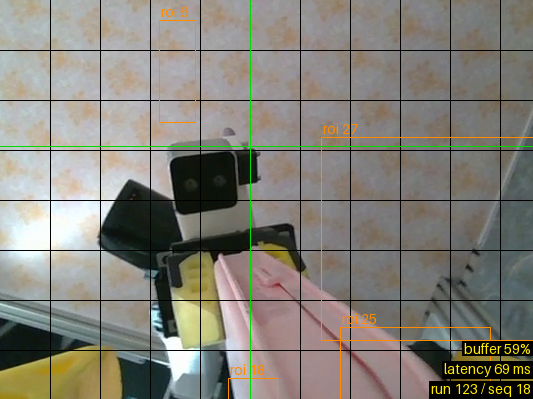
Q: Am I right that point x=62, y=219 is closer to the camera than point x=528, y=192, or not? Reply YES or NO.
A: NO
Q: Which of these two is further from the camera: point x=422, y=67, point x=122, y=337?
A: point x=122, y=337
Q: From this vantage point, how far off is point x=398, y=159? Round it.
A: approximately 0.75 m
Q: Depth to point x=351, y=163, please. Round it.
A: approximately 0.76 m
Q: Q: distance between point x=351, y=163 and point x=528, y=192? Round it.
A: approximately 0.28 m
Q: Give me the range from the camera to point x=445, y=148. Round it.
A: approximately 0.74 m
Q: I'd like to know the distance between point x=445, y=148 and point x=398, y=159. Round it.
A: approximately 0.08 m
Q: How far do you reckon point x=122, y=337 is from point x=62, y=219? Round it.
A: approximately 0.25 m
